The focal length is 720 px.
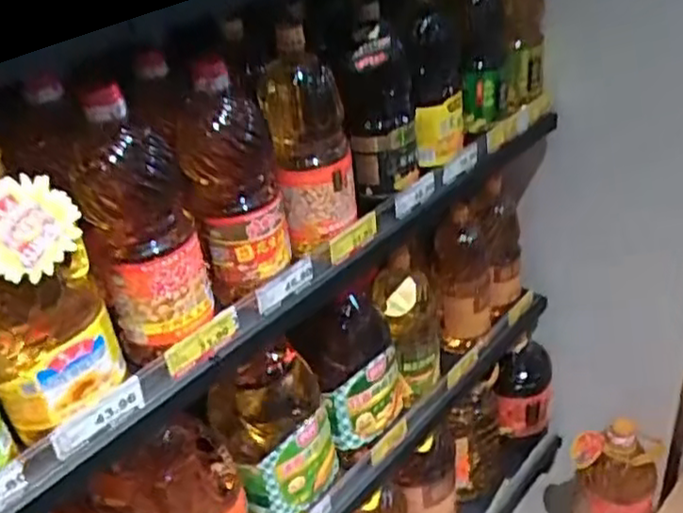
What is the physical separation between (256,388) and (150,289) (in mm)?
341

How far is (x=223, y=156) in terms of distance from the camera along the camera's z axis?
73.8 cm

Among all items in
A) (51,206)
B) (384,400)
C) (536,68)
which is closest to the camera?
(51,206)

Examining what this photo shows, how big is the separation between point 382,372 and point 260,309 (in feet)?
1.10

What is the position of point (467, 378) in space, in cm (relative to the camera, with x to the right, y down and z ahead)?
(23.8, 23.0, 135.7)

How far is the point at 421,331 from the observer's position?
3.943 feet

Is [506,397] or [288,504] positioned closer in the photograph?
[288,504]

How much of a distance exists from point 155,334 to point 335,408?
402 mm

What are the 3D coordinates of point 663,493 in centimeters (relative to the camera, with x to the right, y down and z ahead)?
(63.2, 46.5, 141.2)

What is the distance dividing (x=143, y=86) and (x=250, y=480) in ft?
1.77

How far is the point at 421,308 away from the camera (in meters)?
1.18

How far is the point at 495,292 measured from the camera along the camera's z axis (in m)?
1.35

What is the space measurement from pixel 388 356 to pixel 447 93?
0.42 metres

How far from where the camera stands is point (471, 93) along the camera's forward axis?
43.62 inches

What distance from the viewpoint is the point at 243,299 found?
81.0 centimetres

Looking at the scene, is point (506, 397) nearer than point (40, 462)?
No

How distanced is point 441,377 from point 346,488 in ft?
0.86

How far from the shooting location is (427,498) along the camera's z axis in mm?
1339

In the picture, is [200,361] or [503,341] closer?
[200,361]

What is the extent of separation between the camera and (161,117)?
785mm

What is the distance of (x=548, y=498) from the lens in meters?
1.72

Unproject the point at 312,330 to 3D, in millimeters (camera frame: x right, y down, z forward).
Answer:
(-43, 109, 1058)

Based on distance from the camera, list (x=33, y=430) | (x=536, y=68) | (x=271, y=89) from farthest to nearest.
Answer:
(x=536, y=68)
(x=271, y=89)
(x=33, y=430)
